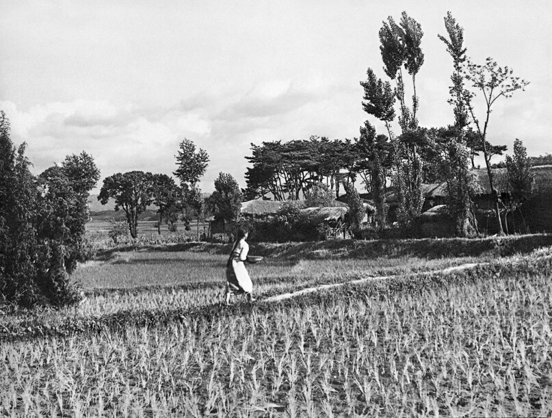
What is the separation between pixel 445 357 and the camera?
575 cm

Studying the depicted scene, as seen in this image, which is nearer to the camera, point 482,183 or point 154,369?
point 154,369

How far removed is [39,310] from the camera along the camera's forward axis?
955 cm

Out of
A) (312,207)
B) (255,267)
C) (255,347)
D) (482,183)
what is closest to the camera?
(255,347)

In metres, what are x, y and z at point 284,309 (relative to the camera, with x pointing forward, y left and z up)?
(9.38, -0.15, -1.72)

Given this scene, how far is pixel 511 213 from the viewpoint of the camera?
2306 centimetres

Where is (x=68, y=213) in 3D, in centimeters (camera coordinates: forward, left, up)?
(1006, 381, -9)

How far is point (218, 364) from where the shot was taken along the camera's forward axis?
6121mm

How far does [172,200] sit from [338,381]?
47014 mm

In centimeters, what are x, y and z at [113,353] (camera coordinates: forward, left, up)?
(684, 203, -181)

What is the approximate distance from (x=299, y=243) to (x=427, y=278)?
12780 millimetres

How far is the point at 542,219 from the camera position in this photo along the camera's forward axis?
22.7 meters

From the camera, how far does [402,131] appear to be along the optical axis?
97.2 feet

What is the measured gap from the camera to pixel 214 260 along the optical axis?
21312mm

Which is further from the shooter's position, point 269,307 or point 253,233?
point 253,233

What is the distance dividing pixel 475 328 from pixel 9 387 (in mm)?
5600

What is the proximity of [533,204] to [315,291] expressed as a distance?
16387 mm

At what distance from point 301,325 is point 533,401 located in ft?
12.0

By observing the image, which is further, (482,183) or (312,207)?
(312,207)

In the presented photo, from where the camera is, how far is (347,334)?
24.4 feet

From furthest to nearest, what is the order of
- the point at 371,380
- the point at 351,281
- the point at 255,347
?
the point at 351,281 > the point at 255,347 > the point at 371,380

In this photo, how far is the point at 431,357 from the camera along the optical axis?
6016 mm

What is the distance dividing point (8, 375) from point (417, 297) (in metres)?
6.63
